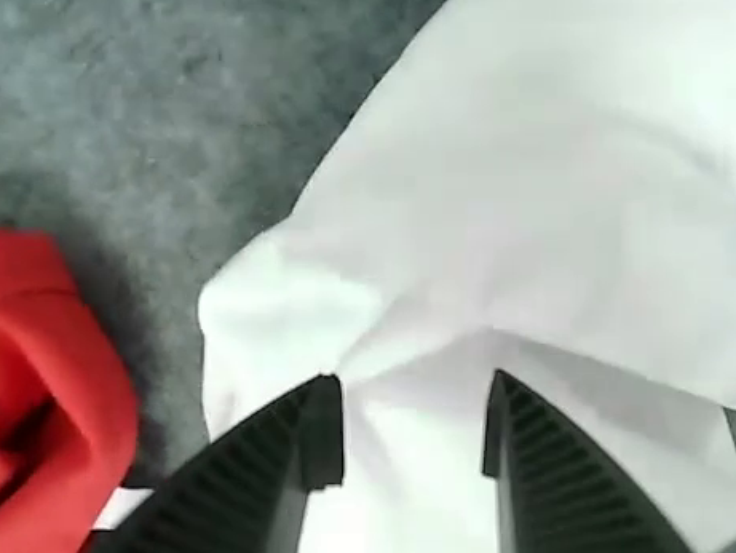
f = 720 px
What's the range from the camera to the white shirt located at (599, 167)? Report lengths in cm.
18.4 centimeters.
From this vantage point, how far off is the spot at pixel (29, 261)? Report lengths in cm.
18.9 centimeters.
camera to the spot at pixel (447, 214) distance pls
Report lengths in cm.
18.7 centimeters.
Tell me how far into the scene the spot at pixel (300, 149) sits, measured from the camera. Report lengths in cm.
20.0 centimeters.
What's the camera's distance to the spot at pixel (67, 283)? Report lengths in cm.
19.8 centimeters.
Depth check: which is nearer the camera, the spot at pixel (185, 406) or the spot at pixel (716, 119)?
The spot at pixel (716, 119).
